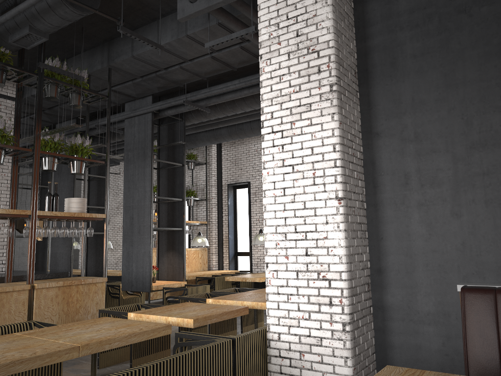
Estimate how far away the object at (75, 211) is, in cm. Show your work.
Opposite edges: (64, 210), (87, 211)
Actual span ≈ 35.8 cm
Apparent span = √((87 - 64)² + (211 - 210)²) = 23 px
Focal length ≈ 430 px
Depth = focal length · actual span / apparent span = 430 · 35.8 / 23 = 669.3 cm
